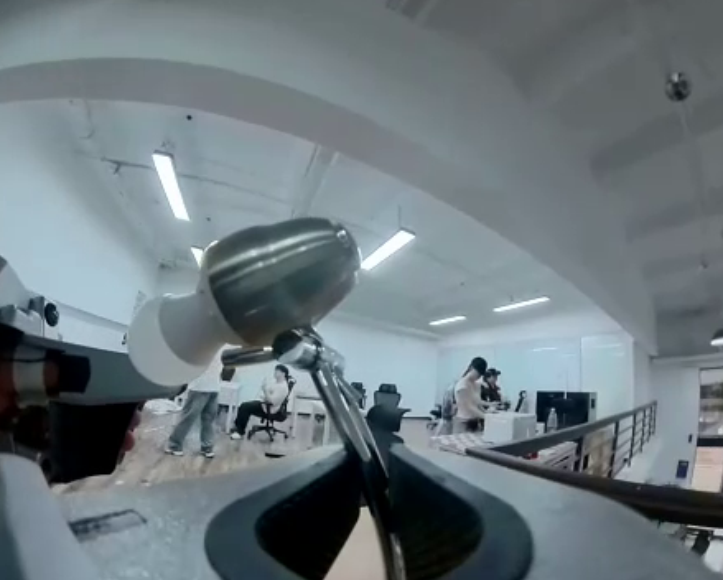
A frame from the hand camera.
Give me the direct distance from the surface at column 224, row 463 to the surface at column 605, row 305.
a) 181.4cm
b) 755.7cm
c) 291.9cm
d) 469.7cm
d
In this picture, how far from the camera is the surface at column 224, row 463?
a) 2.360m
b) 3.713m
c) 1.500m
a
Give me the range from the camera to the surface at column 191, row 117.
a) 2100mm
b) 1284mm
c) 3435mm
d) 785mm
a
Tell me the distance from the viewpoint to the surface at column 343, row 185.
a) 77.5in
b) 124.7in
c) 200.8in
b
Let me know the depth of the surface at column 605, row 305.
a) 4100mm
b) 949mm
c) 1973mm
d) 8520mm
c
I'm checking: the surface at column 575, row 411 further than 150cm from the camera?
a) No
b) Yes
b
